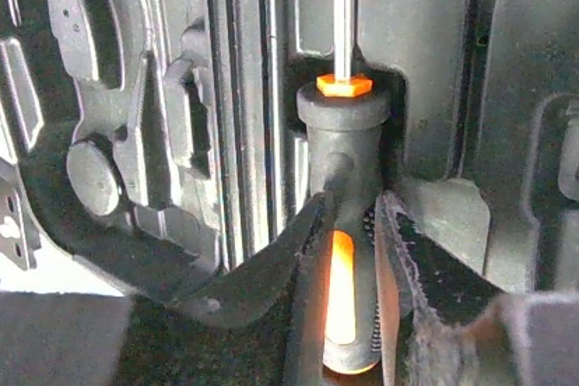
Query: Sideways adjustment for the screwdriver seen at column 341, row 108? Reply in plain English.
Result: 3 mm left, approximately.
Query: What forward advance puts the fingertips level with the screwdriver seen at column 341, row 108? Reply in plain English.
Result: Approximately 11 mm.
